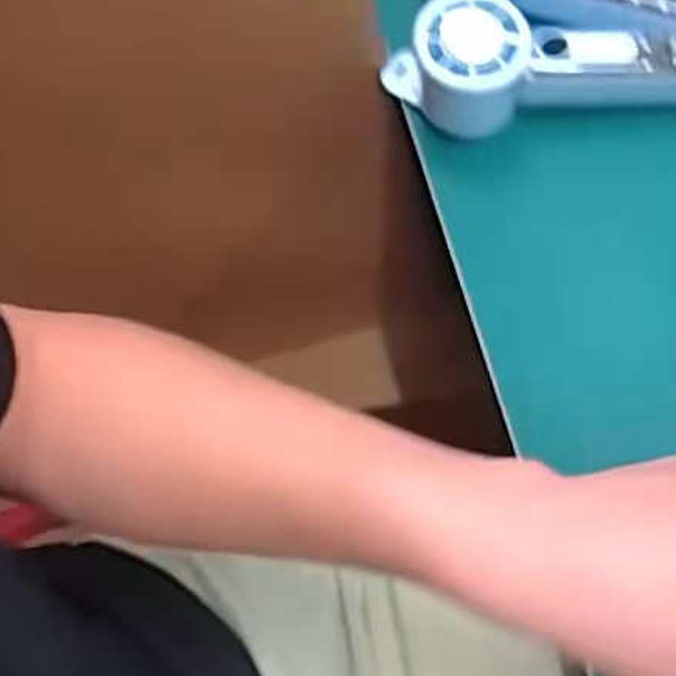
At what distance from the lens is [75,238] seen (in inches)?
19.16

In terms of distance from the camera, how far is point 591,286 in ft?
1.625

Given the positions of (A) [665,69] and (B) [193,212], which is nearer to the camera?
(A) [665,69]

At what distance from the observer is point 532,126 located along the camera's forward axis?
46.2cm

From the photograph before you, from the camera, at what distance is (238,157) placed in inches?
18.34

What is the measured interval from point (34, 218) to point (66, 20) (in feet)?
0.390

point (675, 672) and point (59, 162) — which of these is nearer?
point (675, 672)

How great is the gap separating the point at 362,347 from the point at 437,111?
0.169 meters

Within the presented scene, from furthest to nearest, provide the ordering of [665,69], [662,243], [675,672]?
[662,243]
[665,69]
[675,672]

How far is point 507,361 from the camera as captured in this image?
51.8cm

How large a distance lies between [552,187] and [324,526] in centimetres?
23.6

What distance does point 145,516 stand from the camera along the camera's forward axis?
37.4 cm

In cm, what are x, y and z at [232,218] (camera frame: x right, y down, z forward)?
(-5.6, -6.6, 50.1)

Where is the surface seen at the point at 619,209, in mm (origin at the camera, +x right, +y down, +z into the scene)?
(153, -70, 473)

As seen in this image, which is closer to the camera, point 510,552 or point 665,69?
point 510,552

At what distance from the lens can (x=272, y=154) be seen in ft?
1.546

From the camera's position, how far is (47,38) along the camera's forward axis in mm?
384

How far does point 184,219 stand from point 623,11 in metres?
0.259

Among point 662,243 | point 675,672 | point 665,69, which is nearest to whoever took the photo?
point 675,672

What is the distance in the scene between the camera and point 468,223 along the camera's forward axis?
1.630ft

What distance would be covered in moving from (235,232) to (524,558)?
27.3 centimetres

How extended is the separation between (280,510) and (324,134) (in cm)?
21.2

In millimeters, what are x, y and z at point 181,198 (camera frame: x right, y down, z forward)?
(-80, -74, 481)
